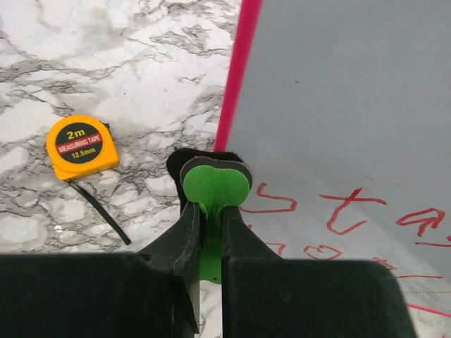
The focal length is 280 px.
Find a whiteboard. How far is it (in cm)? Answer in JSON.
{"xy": [342, 124], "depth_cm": 10.9}
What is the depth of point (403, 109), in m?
0.097
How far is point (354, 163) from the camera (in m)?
0.125
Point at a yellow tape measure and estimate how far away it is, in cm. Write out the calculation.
Position in the image: (80, 146)
Edges: (71, 116), (89, 174)
Apparent size = sqrt((89 - 71)^2 + (174 - 116)^2) = 61 px
Actual size ≈ 5.7 cm
Depth = focal length * actual size / apparent size = 280 * 5.7 / 61 = 26.2 cm
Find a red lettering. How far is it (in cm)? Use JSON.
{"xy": [353, 198], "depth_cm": 14.7}
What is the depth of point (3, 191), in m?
0.247
